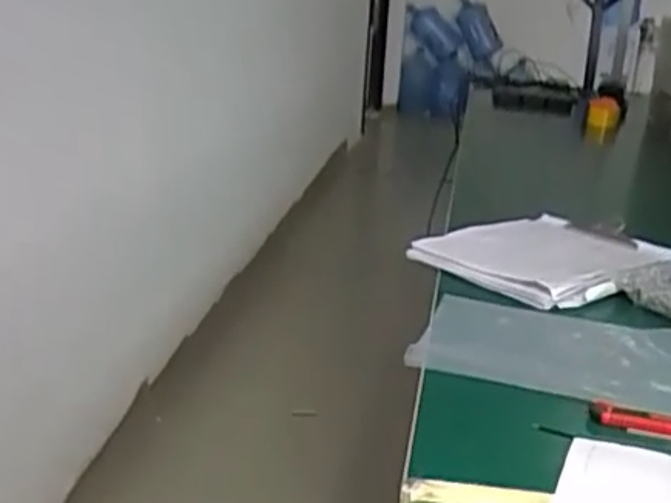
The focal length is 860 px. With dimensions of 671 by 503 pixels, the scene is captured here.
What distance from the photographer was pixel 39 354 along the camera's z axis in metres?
1.682

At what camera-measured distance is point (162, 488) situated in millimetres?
2022

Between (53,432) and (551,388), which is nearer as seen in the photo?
(551,388)

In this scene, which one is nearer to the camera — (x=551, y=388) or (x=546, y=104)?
(x=551, y=388)

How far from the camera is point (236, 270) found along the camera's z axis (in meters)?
2.920

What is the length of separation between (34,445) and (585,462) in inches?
51.32

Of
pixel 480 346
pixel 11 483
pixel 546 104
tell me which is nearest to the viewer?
pixel 480 346

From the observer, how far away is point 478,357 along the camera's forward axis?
2.527 feet

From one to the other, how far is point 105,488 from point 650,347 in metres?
1.400

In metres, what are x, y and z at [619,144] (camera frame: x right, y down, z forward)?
(0.947, -0.358, 2.812)

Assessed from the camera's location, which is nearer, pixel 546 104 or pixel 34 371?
pixel 34 371

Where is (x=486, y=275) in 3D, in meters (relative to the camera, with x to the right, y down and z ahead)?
(0.177, 0.028, 0.998)

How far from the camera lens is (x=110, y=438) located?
2.005 m

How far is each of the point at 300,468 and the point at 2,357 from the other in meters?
0.848

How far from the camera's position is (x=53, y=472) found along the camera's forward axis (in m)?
1.704

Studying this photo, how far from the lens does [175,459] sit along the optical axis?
2.087 m

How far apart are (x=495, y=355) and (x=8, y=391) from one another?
1.141 m

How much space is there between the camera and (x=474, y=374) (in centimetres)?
75.2

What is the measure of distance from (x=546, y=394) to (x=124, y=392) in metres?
1.477

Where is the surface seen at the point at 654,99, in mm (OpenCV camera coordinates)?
(938, -447, 2469)

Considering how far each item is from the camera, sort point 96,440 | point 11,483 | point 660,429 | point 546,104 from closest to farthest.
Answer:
point 660,429
point 11,483
point 96,440
point 546,104

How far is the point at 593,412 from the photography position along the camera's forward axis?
69.2 centimetres

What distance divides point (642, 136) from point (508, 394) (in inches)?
86.89
